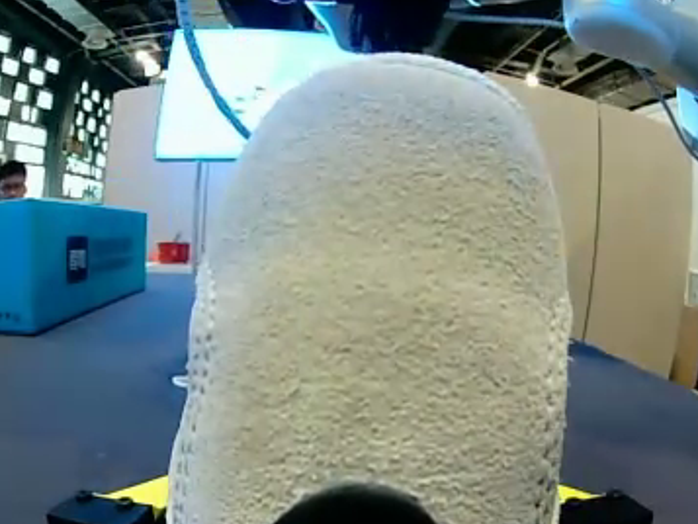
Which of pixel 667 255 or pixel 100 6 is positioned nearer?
pixel 667 255

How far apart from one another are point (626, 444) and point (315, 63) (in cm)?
185.4

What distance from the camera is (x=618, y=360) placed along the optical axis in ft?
1.257

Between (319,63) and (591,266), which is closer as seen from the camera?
(319,63)

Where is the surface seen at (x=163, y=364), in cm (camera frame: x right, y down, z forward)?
(-14.9, 7.8, 29.9)

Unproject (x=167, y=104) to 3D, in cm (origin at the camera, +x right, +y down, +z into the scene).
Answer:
(-78.9, -71.4, 160.7)

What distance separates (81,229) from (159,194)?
195.4 cm

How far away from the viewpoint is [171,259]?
1.871 metres

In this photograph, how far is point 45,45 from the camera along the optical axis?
174.01 inches

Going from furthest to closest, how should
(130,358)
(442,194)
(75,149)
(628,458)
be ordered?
(75,149) > (130,358) > (628,458) > (442,194)

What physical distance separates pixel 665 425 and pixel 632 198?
258.2cm

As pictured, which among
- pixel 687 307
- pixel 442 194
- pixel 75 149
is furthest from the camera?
pixel 75 149

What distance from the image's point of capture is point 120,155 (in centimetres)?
220.3

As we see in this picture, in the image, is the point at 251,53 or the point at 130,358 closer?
the point at 130,358

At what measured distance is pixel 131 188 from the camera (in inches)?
86.84

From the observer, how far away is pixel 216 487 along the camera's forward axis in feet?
0.166

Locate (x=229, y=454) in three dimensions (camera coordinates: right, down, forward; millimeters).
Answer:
(-17, 27, 52)

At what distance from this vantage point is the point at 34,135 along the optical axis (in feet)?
15.430

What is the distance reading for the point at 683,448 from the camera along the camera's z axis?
0.576 feet

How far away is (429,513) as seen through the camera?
0.046 meters

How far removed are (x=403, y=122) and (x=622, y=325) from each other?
9.299 feet

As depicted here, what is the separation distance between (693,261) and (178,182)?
3472mm

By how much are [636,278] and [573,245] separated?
0.558m
